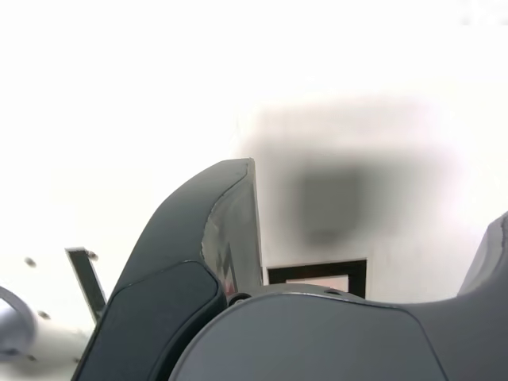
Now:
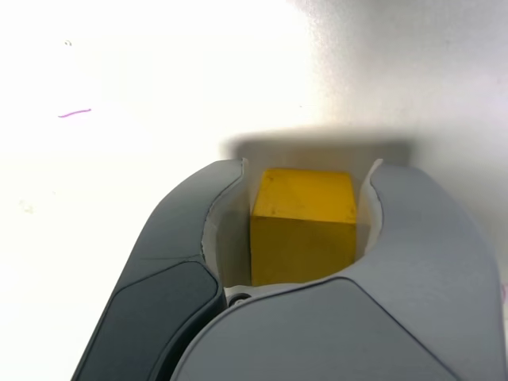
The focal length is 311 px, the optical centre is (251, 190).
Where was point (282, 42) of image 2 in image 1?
out of view
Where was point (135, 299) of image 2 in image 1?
on the gripper
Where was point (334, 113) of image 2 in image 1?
out of view
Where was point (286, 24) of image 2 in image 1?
out of view
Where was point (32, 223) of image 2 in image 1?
out of view
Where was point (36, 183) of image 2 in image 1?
out of view
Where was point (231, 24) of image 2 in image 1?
out of view
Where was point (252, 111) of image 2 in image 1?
out of view
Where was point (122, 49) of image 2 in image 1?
out of view
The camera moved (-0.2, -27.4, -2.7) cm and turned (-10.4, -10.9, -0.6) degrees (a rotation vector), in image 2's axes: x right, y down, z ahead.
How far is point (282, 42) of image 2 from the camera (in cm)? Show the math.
Same point in image 1: out of view, so can't triangulate
Depth ~ 11.7 cm
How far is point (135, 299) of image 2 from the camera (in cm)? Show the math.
Same point in image 1: it moves with the camera, so can't triangulate
Depth ~ 6.7 cm
